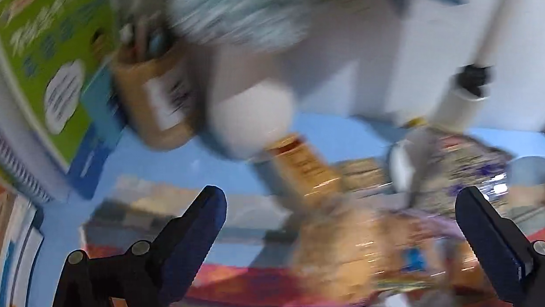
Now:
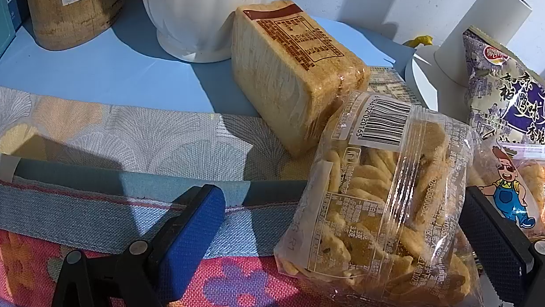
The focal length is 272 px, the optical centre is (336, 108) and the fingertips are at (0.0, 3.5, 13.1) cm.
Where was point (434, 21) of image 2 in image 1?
[426, 104]
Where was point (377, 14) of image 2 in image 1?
[377, 108]
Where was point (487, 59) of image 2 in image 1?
[442, 148]
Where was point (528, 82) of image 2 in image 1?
[479, 161]
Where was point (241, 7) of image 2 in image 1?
[268, 146]
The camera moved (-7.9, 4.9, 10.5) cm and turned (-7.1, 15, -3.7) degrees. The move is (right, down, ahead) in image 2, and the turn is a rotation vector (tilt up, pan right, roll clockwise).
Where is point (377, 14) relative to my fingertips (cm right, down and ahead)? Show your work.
In image 1: (377, 108)
Lens distortion: small
Corrected for the turn = (377, 108) rotated by (7.1, -15, 3.7) degrees = (306, 74)
Parallax in x = 306 - 377 = -71 px
Pixels from centre = 306 - 336 = -30 px
Depth = (focal length · move right - pixels from centre · move ahead) / parallax = (272 · (-7.9) - (-30) · 10.5) / (-71) = (-2148.8 - (-315)) / (-71) = -1833.8 / (-71) = 25.8 cm
Right of the camera ≈ 4.1 cm
Down from the camera ≈ -9.3 cm
From the fingertips = (right, down, depth) - fingertips = (4.1, -9.3, 25.8) - (0.0, 3.5, 13.1) = (4.1, -12.8, 12.7) cm
Would closing now pinch that exact spot? no
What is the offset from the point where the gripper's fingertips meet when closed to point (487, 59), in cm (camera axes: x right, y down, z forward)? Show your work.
In image 1: (442, 148)
Lens distortion: too large to triangulate
Depth by eye ≈ 18.7 cm
Right of the camera ≈ 11.9 cm
Down from the camera ≈ -3.8 cm
From the fingertips = (right, down, depth) - fingertips = (11.9, -3.8, 18.7) - (0.0, 3.5, 13.1) = (11.9, -7.3, 5.6) cm
Would closing now pinch that exact spot? no
